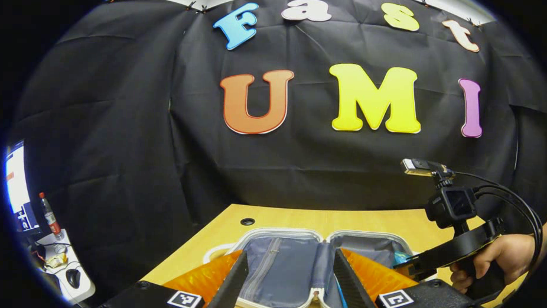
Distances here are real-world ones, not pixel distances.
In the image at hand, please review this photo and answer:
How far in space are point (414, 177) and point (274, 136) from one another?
574 millimetres

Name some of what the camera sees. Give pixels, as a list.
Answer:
- side desk (65, 269)

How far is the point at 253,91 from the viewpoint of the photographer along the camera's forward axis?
28.62 inches

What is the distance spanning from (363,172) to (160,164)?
0.838 m

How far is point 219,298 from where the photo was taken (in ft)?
0.219

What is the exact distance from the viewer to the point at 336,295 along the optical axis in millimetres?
230

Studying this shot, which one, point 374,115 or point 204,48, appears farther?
point 204,48

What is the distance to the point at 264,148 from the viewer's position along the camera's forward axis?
0.738m

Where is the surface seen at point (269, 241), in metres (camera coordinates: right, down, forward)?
(-0.014, 0.243, 0.420)

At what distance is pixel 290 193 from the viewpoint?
28.71 inches

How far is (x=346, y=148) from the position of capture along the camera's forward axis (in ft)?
2.078

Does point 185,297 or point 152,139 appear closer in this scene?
point 185,297

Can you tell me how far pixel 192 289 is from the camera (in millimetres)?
72

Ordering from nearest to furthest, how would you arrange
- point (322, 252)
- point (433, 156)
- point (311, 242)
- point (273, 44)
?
1. point (322, 252)
2. point (311, 242)
3. point (433, 156)
4. point (273, 44)

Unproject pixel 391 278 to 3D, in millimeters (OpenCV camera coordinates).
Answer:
(70, 83, 73)

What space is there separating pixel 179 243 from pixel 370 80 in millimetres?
1139

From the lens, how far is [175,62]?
2.454 ft

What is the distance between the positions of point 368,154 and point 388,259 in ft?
1.342
